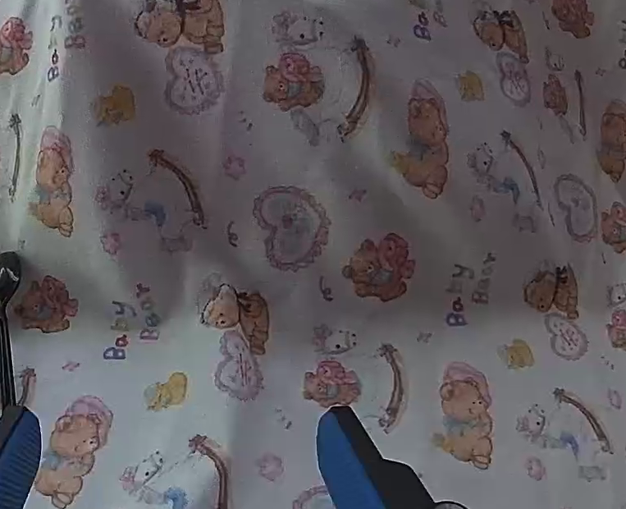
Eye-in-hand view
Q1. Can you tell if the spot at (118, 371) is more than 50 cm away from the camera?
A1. no

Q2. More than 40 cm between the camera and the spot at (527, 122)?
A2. no

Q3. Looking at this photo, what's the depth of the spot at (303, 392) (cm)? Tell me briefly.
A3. Its depth is about 20 cm.

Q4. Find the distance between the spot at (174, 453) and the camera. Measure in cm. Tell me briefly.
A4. It's 17 cm away.

